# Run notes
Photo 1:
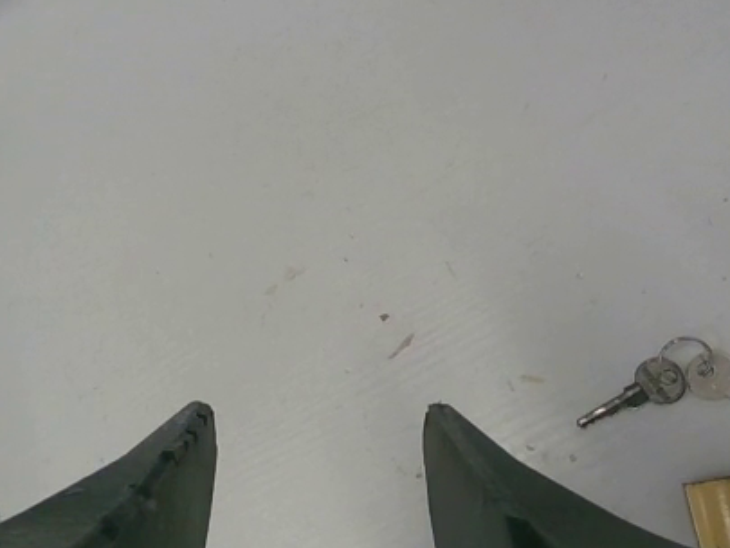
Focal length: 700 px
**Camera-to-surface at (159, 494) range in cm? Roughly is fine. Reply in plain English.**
The camera is 9 cm from the surface at (159, 494).

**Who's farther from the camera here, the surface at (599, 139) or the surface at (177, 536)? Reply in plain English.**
The farther one is the surface at (599, 139).

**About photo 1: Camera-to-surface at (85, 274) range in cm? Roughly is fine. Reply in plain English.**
It's 38 cm away.

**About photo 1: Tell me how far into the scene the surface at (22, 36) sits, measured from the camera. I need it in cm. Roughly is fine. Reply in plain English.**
The camera is 46 cm from the surface at (22, 36).

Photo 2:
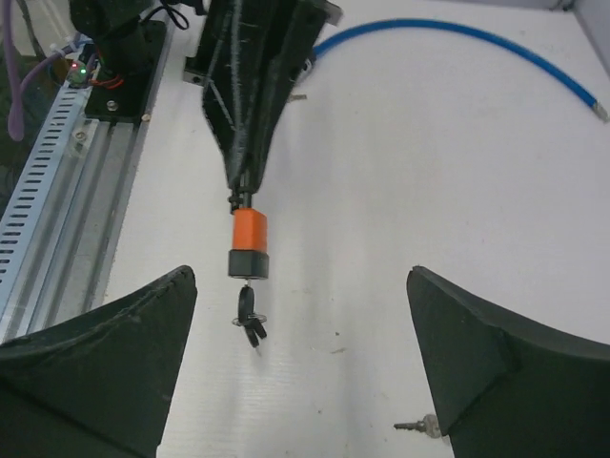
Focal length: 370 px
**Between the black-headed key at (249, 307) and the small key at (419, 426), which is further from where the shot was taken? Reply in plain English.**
That would be the small key.

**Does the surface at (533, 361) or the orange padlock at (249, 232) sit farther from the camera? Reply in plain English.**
The orange padlock at (249, 232), by depth.

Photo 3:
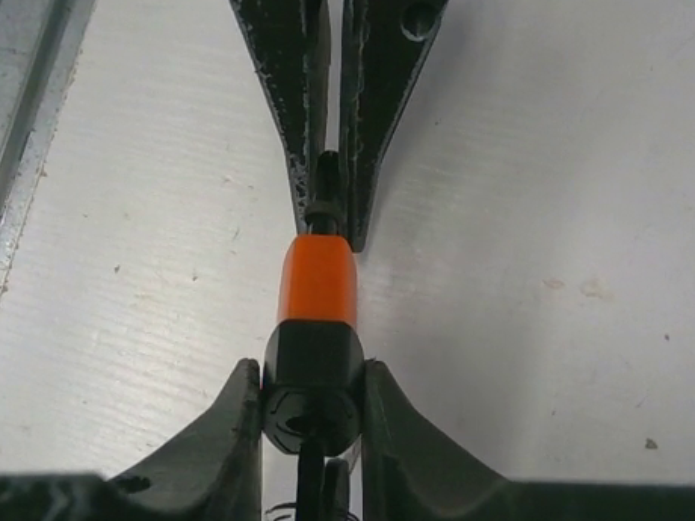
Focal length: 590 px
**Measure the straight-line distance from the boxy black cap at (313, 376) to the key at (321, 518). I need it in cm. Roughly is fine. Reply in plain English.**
I'd say 3 cm.

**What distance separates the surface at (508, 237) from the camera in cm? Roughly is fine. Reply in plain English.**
I'd estimate 20 cm.

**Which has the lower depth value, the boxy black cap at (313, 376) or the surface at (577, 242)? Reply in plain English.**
It's the boxy black cap at (313, 376).

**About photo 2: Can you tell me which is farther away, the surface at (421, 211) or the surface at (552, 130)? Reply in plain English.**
I think the surface at (552, 130).

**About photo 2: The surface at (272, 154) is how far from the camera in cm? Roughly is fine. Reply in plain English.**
Its depth is about 46 cm.

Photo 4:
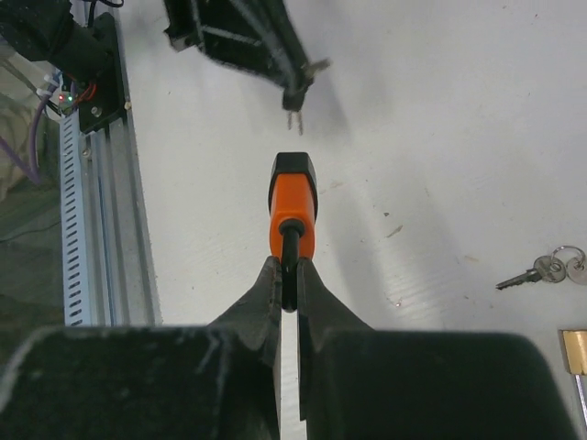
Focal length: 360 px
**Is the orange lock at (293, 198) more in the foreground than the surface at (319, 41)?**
yes

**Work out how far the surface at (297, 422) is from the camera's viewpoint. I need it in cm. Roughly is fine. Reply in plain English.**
Estimated at 27 cm.

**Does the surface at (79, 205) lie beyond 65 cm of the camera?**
no

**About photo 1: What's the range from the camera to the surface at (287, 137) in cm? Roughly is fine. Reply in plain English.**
The camera is 37 cm from the surface at (287, 137).

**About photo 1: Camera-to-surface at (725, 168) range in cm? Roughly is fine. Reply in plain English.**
Estimated at 30 cm.

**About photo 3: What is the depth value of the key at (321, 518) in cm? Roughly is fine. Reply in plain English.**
The camera is 12 cm from the key at (321, 518).

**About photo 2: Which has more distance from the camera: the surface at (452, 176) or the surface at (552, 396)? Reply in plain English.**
Probably the surface at (452, 176).

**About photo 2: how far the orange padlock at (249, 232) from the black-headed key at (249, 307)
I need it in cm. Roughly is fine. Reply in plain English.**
Around 5 cm, point to point.

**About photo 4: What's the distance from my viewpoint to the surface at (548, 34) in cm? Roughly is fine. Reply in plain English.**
Maybe 29 cm.

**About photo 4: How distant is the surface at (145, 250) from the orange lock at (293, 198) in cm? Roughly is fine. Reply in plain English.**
Looks like 28 cm.

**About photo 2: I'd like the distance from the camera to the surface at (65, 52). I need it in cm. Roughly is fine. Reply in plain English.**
52 cm or so.

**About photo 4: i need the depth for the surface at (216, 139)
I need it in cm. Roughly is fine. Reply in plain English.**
About 38 cm.

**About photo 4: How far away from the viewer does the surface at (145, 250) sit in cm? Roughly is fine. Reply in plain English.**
Estimated at 38 cm.

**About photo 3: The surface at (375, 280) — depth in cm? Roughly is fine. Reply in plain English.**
Its depth is about 20 cm.

